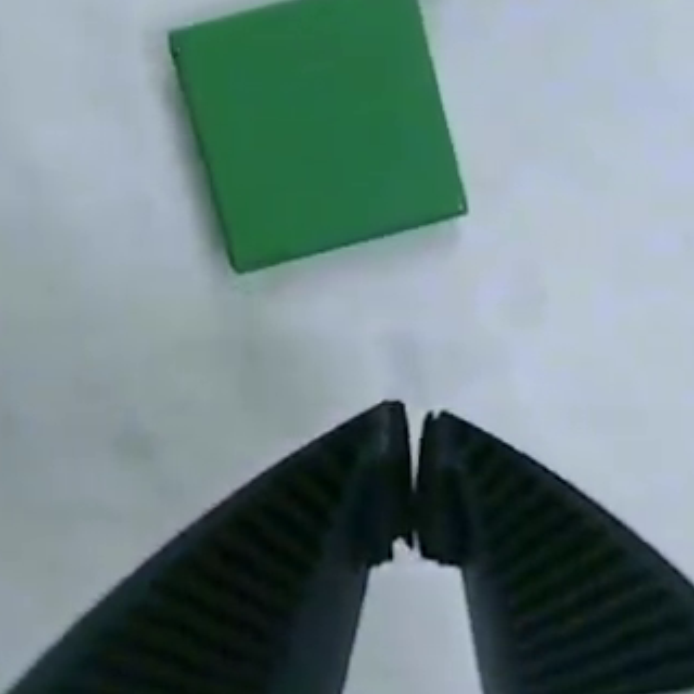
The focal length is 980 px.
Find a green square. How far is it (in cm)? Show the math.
Position in the image: (319, 118)
Opposite edges: (288, 1), (350, 243)
Apparent size = √((350 - 288)² + (243 - 1)²) = 250 px
Real size ≈ 3.5 cm
Distance from the camera = focal length · real size / apparent size = 980 · 3.5 / 250 = 13.7 cm
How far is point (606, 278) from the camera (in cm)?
15.4
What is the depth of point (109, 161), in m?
0.149
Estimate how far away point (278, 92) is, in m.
0.139
